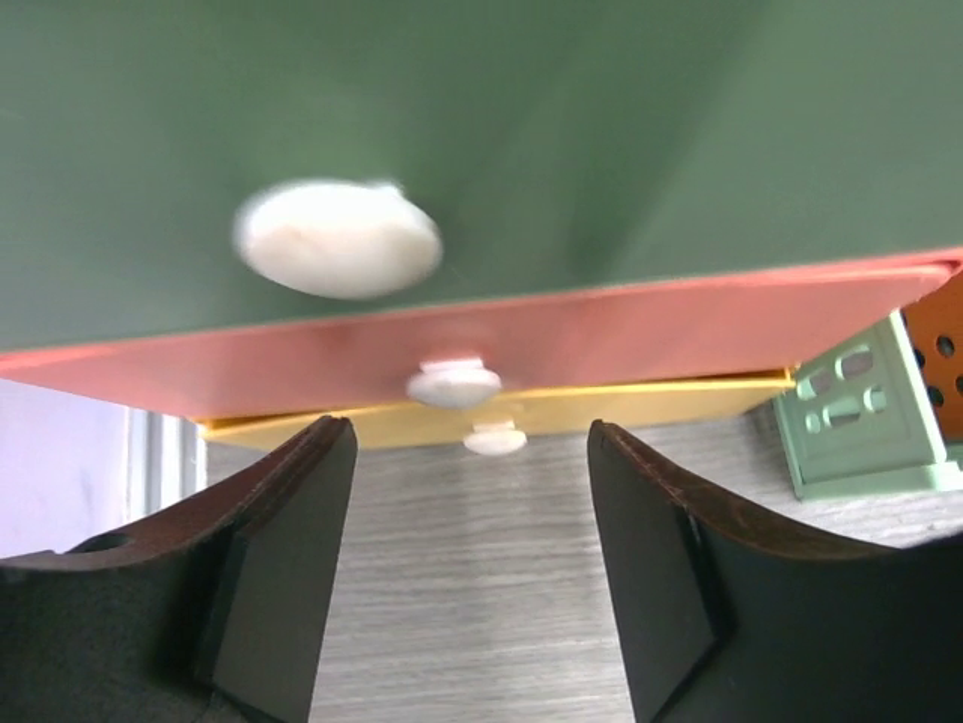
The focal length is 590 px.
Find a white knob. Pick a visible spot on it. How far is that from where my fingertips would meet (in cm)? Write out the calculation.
Where the fingertips would meet: at (469, 437), depth ≈ 14.9 cm
White knob: at (333, 240), depth ≈ 6.4 cm
Forward = object depth − fingertip depth = 6.4 − 14.9 = -8.5 cm
Right of the fingertips ≈ -1.3 cm
Down from the fingertips ≈ -3.2 cm
Straight-line distance = √(forward² + right² + down²) = √((-8.5)² + (-1.3)² + (-3.2)²) = 9.2 cm
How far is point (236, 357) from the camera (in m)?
0.12
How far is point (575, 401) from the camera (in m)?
0.18
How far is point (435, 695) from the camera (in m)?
0.23
